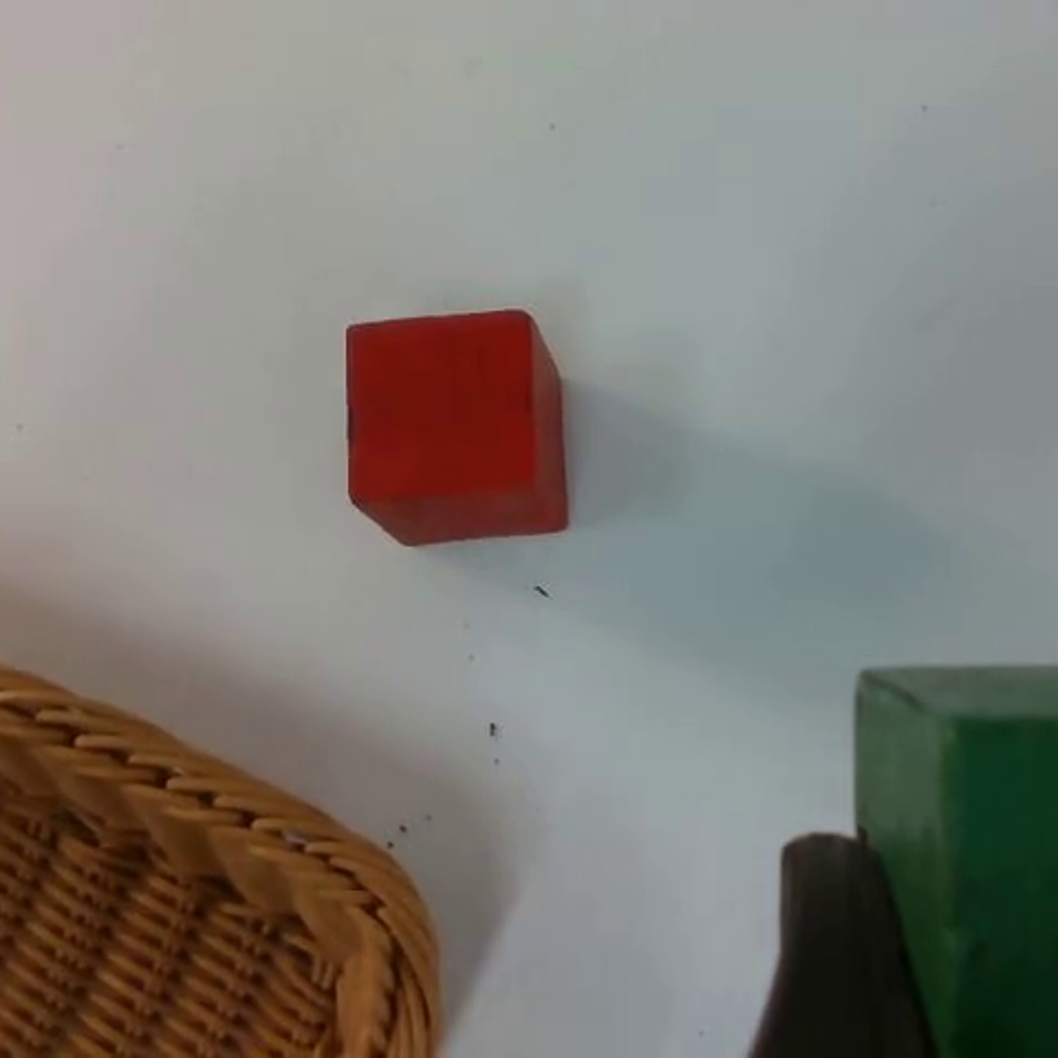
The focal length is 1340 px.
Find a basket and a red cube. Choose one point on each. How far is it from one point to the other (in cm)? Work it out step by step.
Basket: pixel (144, 902), depth: about 35.8 cm
Red cube: pixel (452, 395), depth: about 34.1 cm
Difference across the image: about 15.7 cm
Depth difference = 35.8 - 34.1 = 1.7 cm
Total distance = sqrt(difference across the image^2 + depth difference^2) = sqrt(15.7^2 + 1.7^2) = 15.8 cm
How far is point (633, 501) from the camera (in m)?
0.382
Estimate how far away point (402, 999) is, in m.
0.292
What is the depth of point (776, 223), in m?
0.397
